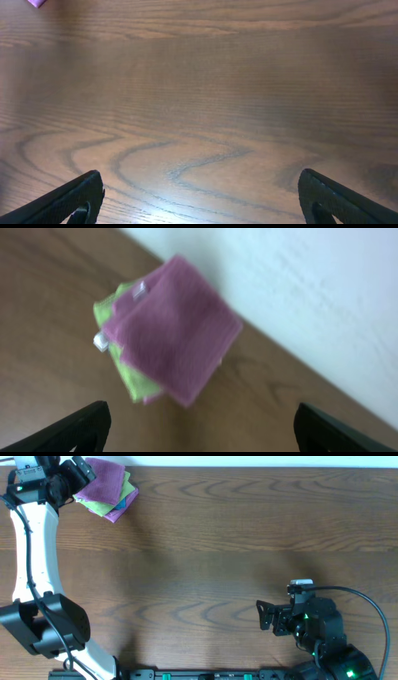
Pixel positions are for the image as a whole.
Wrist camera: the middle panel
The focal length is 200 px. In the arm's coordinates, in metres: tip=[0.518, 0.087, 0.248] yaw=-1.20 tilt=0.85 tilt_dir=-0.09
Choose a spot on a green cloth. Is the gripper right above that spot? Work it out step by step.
Green cloth: at (135, 381)
Where the gripper would land: (125, 402)
Error right in the image: about 0.001 m
Error up in the image: about 0.028 m
Image right, in the arm's axes = (cos(yaw), sin(yaw)) = (cos(-1.20), sin(-1.20)) = (0.362, -0.932)
Image up, in the arm's axes = (-sin(yaw), cos(yaw)) = (0.932, 0.362)
Move = error right * image right + error up * image up = 0.001 * (0.362, -0.932) + 0.028 * (0.932, 0.362) = (0.026, 0.009) m
Target = tip + move = (0.518, 0.087) + (0.026, 0.009) = (0.544, 0.096) m
Length of the move = sqrt(0.026^2 + 0.009^2) = 0.028 m
Lined up (within 0.02 m)? 0.028 >= 0.02, so no
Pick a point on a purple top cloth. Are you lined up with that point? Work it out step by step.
Purple top cloth: at (171, 331)
Where the gripper would land: (125, 402)
Error right in the image: about 0.031 m
Error up in the image: about 0.087 m
Image right, in the arm's axes = (cos(yaw), sin(yaw)) = (cos(-1.20), sin(-1.20)) = (0.362, -0.932)
Image up, in the arm's axes = (-sin(yaw), cos(yaw)) = (0.932, 0.362)
Move = error right * image right + error up * image up = 0.031 * (0.362, -0.932) + 0.087 * (0.932, 0.362) = (0.092, 0.003) m
Target = tip + move = (0.518, 0.087) + (0.092, 0.003) = (0.610, 0.090) m
Length of the move = sqrt(0.092^2 + 0.003^2) = 0.092 m
Lined up (within 0.02 m)? 0.092 >= 0.02, so no
